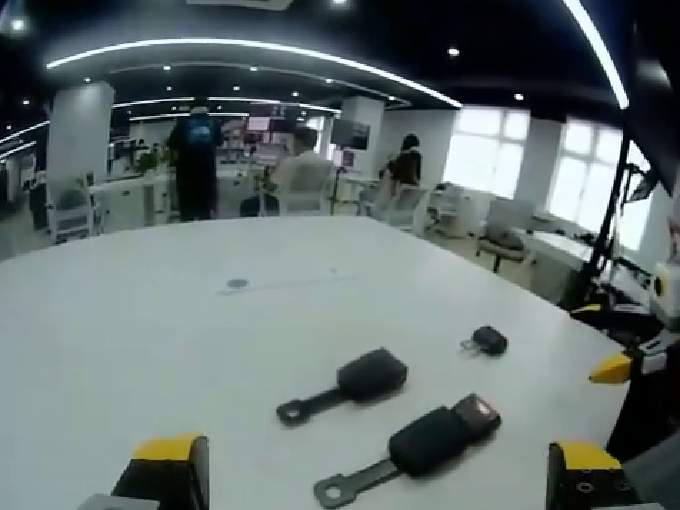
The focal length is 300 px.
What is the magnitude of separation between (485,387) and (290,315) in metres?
0.31

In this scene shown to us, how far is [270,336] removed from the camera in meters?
0.40

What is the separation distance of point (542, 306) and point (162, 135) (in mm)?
5916

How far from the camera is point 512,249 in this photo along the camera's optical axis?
7.937 feet

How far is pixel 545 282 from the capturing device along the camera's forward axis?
1970 millimetres

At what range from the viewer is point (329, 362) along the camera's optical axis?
1.183 ft

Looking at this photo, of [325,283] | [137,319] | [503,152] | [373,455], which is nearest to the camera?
[373,455]

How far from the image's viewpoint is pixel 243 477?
0.633 feet

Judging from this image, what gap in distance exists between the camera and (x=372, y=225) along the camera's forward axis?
45.82 inches

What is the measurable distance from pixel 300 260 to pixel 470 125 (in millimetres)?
4867

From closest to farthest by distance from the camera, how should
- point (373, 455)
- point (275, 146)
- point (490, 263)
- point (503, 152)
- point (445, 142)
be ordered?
point (373, 455) → point (490, 263) → point (275, 146) → point (503, 152) → point (445, 142)

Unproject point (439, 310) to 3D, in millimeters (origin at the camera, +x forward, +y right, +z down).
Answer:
(527, 183, 101)

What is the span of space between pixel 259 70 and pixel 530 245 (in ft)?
15.51

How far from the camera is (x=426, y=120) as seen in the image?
5.15 m

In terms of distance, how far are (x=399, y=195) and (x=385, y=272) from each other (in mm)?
2284

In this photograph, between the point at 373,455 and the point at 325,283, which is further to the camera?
the point at 325,283

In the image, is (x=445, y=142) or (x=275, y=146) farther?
(x=445, y=142)

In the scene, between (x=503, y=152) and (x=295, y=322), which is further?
(x=503, y=152)

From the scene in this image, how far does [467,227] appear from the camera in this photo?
13.286ft

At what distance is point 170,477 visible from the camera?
62 millimetres

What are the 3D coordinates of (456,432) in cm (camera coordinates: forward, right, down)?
(22.9, 10.6, 16.3)

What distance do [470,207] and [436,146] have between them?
1622 millimetres

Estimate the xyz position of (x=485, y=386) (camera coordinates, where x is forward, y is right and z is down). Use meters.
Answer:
(0.332, 0.188, 0.168)
